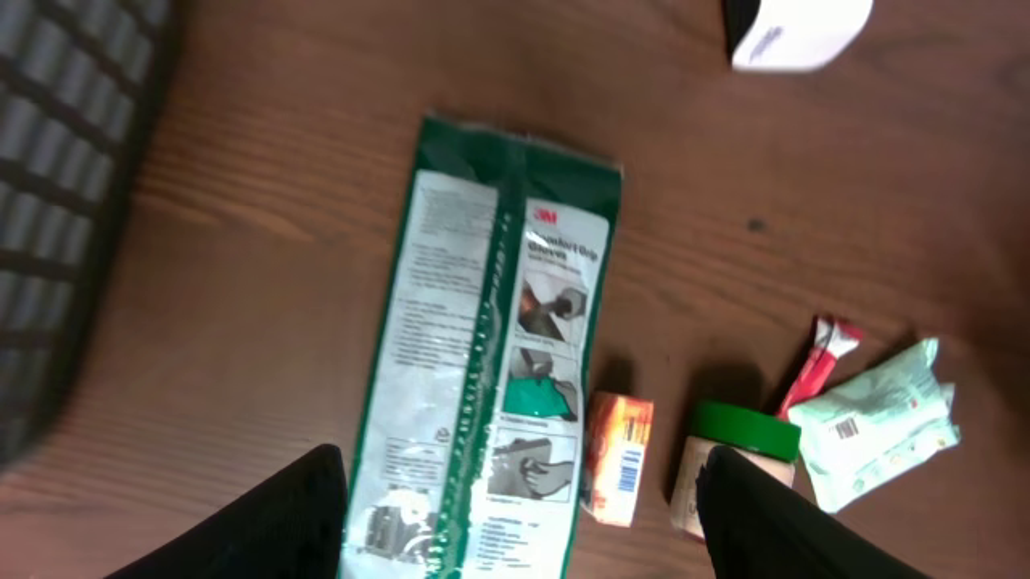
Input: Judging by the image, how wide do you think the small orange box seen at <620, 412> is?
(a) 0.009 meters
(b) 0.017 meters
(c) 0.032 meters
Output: (c)
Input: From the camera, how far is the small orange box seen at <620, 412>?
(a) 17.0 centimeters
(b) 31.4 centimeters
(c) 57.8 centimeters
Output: (b)
